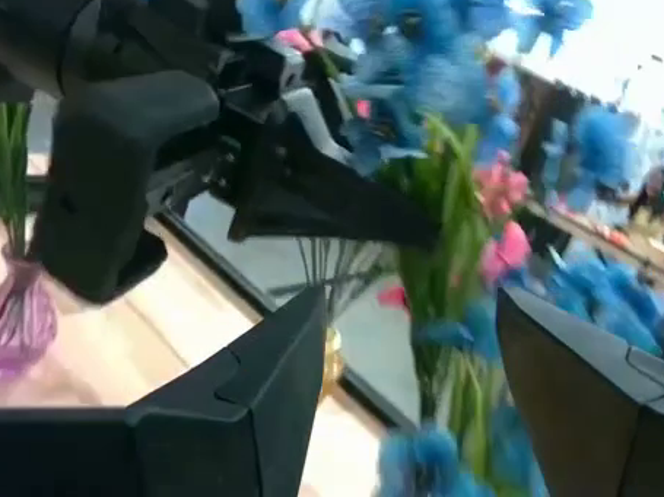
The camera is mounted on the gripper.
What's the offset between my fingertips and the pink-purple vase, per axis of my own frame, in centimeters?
left by 30.1 centimeters; down by 14.2 centimeters; forward by 22.6 centimeters
